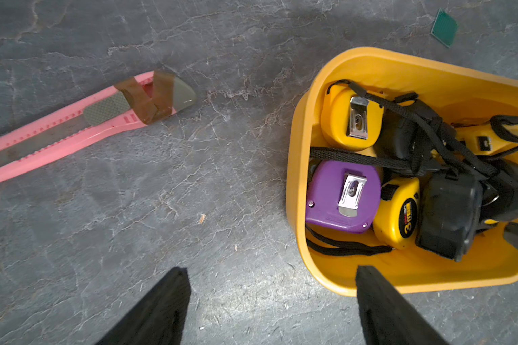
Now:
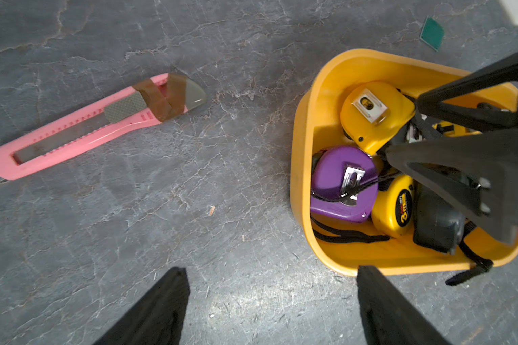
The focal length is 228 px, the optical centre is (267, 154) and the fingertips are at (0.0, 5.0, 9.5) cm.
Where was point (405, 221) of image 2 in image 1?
[409, 232]
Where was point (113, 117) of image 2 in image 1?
[93, 119]
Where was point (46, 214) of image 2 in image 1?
[24, 222]
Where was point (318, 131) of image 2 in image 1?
[316, 134]
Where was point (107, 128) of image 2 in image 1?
[87, 131]
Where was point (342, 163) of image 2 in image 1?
[342, 171]
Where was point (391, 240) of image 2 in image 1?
[393, 252]
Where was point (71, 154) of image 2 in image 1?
[48, 159]
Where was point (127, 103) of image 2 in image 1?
[109, 104]
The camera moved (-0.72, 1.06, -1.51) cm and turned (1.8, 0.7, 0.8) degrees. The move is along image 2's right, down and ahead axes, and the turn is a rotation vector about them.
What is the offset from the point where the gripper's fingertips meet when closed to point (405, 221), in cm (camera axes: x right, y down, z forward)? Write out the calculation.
In image 1: (409, 232)
Lens distortion: small
Corrected for the turn = (409, 232) rotated by (-1.8, -0.7, -0.8) degrees = (408, 237)
Parallax in y = 237 − 221 = 16 px
Pixels from centre = 237 − 154 = 83 px
Depth = (focal length × move down − pixels from centre × move ahead) ÷ parallax = (228 × 1.06 − 83 × (-1.51)) ÷ 16 = (241.68 − (-125.33)) ÷ 16 = 367.01 ÷ 16 = 22.9 cm
Right of the camera ≈ 13.9 cm
Down from the camera ≈ 6.4 cm
Offset = (right, down, depth) − fingertips = (13.9, 6.4, 22.9) − (0.0, 5.0, 9.5) = (13.9, 1.4, 13.4) cm
Is that point where the fingertips would close? no
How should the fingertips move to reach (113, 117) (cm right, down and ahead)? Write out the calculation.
In image 1: (93, 119)
Lens distortion: small
Corrected for the turn = (93, 119) rotated by (-1.8, -0.7, -0.8) degrees = (89, 128)
Parallax in x = 89 − 113 = -24 px
Pixels from centre = 89 − 267 = -178 px
Depth = (focal length × move right − pixels from centre × move ahead) ÷ parallax = (228 × (-0.72) − (-178) × (-1.51)) ÷ (-24) = (-164.16 − 268.78) ÷ (-24) = -432.94 ÷ (-24) = 18.0 cm
Right of the camera ≈ -12.2 cm
Down from the camera ≈ -2.7 cm
Offset = (right, down, depth) − fingertips = (-12.2, -2.7, 18.0) − (0.0, 5.0, 9.5) = (-12.2, -7.7, 8.5) cm
Is that point where the fingertips would close? no
